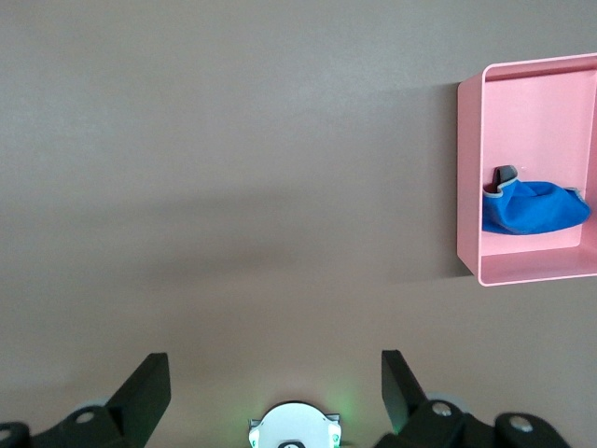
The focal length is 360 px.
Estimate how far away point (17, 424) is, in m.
0.101
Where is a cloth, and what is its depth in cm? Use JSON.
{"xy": [534, 207], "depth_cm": 57.1}
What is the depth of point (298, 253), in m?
0.649
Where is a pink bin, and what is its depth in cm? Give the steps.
Location: (472, 177)
Edge pixels: (526, 62), (526, 282)
Size in pixels = 282 − 62 = 220 px
Real size ≈ 32.4 cm
Depth = focal length × real size ÷ size in pixels = 360 × 32.4 ÷ 220 = 53.0 cm
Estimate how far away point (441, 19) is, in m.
0.551
